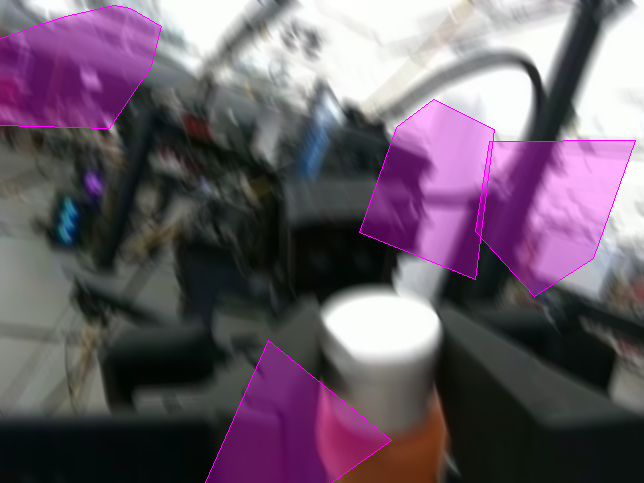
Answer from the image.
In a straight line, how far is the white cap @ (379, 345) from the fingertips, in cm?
2.3 cm

